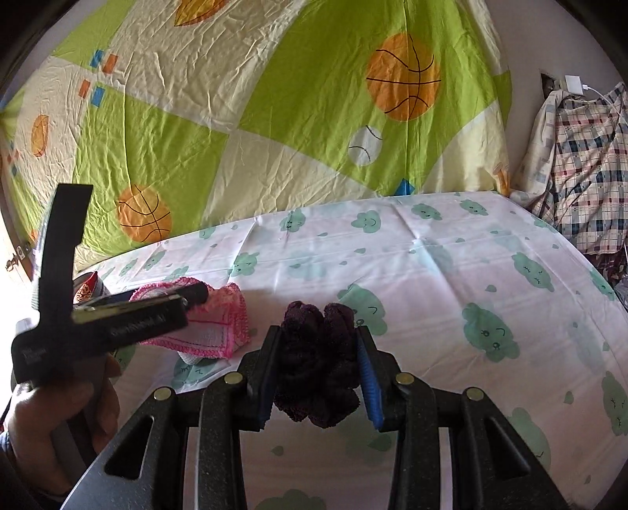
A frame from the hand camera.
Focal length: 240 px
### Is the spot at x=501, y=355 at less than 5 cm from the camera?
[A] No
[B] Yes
A

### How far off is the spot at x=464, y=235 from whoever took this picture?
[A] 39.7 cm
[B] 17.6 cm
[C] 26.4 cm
C

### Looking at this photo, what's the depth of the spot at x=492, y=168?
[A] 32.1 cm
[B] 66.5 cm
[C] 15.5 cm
A

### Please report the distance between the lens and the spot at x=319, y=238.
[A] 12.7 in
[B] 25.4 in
A

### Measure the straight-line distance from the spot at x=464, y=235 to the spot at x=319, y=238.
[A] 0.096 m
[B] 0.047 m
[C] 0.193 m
C

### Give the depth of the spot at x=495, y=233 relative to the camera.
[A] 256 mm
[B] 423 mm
A

